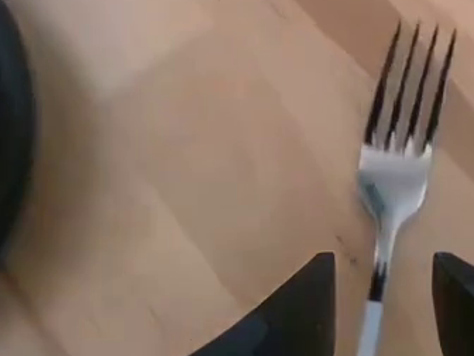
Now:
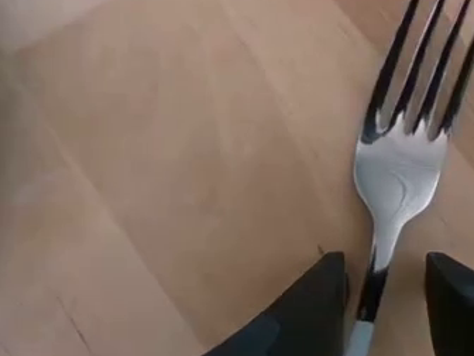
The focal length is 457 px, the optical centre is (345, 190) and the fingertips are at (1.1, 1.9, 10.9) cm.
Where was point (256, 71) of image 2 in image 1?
[278, 105]
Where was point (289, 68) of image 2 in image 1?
[304, 101]
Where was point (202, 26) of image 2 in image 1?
[235, 73]
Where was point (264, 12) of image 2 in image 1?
[282, 59]
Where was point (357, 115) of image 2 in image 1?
[360, 134]
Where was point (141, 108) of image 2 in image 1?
[190, 138]
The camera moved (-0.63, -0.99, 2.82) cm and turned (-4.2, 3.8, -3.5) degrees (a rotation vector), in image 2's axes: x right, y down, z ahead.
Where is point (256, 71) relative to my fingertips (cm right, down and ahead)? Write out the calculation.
Match in image 1: (278, 105)
Lens distortion: small
Without the rotation = (278, 105) rotated by (4.2, -3.8, 3.5) degrees = (252, 64)
Shift in y = 64 − 71 = -7 px, too small to triangulate
Depth by eye ≈ 11.4 cm
Right of the camera = (x − centre x) × depth / focal length = (256 − 345) × 11.4 / 457 = -2.2 cm
Down from the camera = (y − centre y) × depth / focal length = (71 − 190) × 11.4 / 457 = -3.0 cm
From the fingertips = (right, down, depth) − fingertips = (-2.2, -3.0, 11.4) − (1.1, 1.9, 10.9) = (-3.3, -4.9, 0.5) cm
If I closed now, would that point be between the fingertips? no
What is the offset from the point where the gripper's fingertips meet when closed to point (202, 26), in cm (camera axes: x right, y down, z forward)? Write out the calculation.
Match in image 1: (235, 73)
Lens distortion: small
Without the rotation = (235, 73) rotated by (4.2, -3.8, 3.5) degrees = (208, 26)
Shift in x = 208 − 202 = 6 px, too small to triangulate
Depth by eye ≈ 11.3 cm
Right of the camera = (x − centre x) × depth / focal length = (202 − 345) × 11.3 / 457 = -3.5 cm
Down from the camera = (y − centre y) × depth / focal length = (26 − 190) × 11.3 / 457 = -4.1 cm
From the fingertips = (right, down, depth) − fingertips = (-3.5, -4.1, 11.3) − (1.1, 1.9, 10.9) = (-4.6, -6.0, 0.4) cm
If I closed now, would that point be between the fingertips? no
